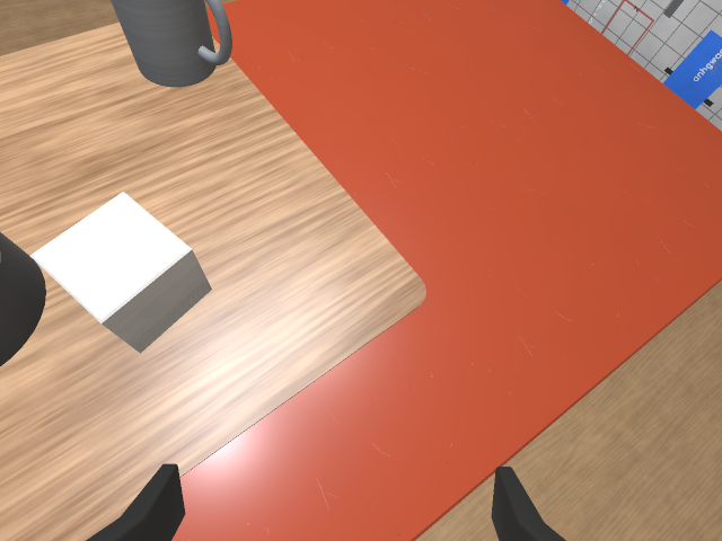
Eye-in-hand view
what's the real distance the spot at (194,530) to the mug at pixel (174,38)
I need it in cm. 36 cm
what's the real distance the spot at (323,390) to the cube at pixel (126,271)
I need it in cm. 14 cm
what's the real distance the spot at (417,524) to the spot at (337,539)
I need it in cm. 5 cm
